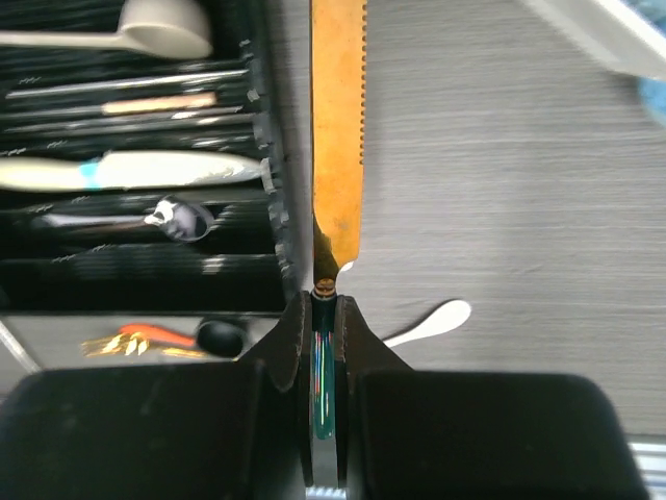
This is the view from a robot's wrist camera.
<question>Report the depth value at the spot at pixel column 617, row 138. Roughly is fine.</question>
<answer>26 centimetres</answer>
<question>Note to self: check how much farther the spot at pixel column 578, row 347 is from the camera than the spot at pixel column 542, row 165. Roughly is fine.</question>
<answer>7 centimetres</answer>
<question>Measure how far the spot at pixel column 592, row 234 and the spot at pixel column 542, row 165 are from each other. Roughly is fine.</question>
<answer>7 centimetres</answer>
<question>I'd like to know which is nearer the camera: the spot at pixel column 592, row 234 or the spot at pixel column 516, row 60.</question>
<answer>the spot at pixel column 516, row 60</answer>
